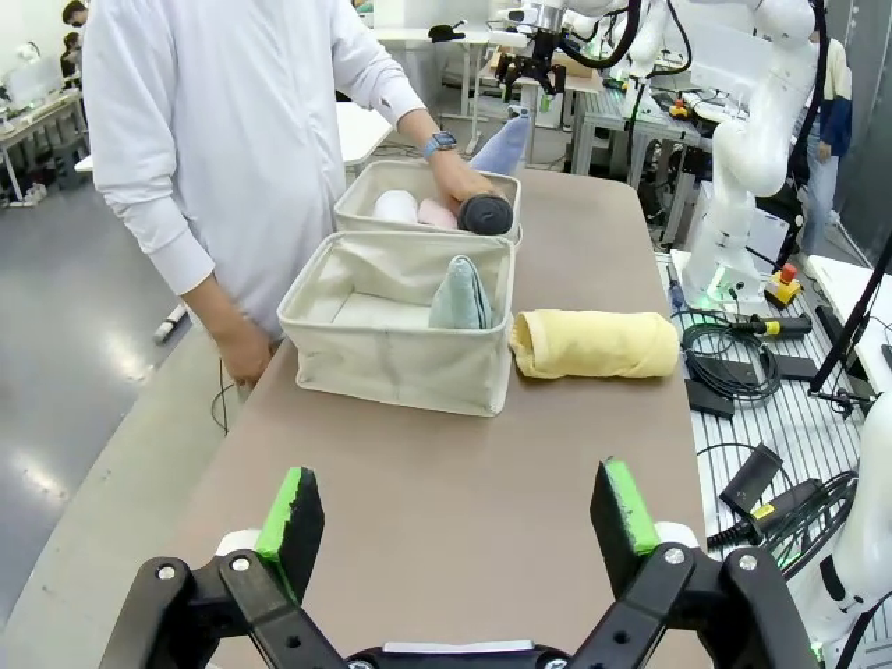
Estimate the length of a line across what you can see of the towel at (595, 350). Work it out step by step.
Physical span: about 8.8 cm
Endpoints: (595, 312), (595, 377)
Span in pixels = 377 - 312 = 65 px
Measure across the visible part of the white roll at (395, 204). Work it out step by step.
Physical span: about 7.5 cm
Endpoints: (377, 202), (417, 208)
Span in pixels = sqrt((417 - 377)^2 + (208 - 202)^2) = 40 px
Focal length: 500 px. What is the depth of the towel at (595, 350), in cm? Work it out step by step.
Distance = focal length * physical span / span in pixels = 500 * 8.8 / 65 = 67.7 cm
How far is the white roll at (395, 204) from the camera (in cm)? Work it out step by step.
Distance = focal length * physical span / span in pixels = 500 * 7.5 / 40 = 93.8 cm
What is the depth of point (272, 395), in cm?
65.3
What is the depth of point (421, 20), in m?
3.611
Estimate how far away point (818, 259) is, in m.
1.108
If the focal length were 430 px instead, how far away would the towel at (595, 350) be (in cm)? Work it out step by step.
Distance = focal length * physical span / span in pixels = 430 * 8.8 / 65 = 58.2 cm
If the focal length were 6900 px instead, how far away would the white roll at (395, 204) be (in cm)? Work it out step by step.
Distance = focal length * physical span / span in pixels = 6900 * 7.5 / 40 = 1293.8 cm
